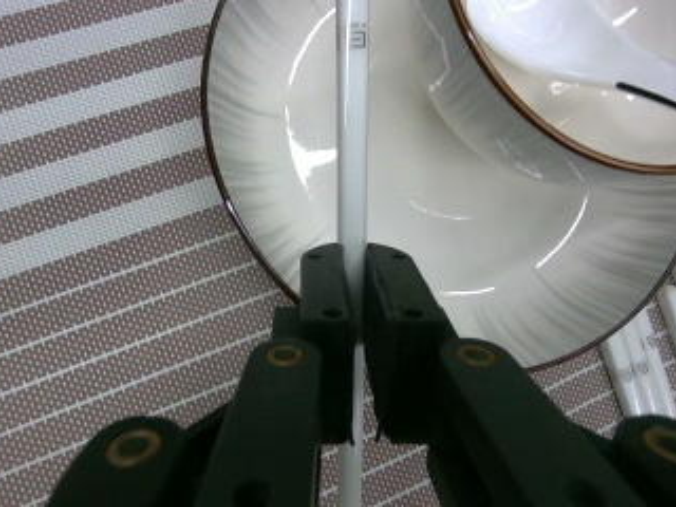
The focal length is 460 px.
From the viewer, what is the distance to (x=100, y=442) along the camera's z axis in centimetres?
5.6

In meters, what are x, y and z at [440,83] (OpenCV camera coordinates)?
(0.029, -0.049, 0.132)

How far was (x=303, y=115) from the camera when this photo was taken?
17.1 cm

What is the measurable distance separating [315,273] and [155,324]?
0.315 ft

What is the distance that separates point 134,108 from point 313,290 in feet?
0.404

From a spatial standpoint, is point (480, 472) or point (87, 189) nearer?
point (480, 472)

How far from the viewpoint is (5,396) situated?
151 millimetres

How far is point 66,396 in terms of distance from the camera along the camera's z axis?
0.508ft

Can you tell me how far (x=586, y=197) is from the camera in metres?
0.187

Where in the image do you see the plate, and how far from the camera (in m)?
(292, 191), 0.165 m

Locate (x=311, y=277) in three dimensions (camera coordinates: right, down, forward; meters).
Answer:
(-0.005, 0.005, 0.090)

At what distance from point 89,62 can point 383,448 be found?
18.2 centimetres

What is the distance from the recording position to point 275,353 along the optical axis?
72 millimetres

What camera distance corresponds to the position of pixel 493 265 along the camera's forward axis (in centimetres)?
18.0

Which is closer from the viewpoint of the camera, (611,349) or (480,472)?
(480,472)

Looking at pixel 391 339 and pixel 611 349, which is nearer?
pixel 391 339

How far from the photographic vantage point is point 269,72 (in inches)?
6.49

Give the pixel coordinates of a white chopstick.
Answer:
[351,159]

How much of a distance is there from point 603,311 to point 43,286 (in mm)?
198
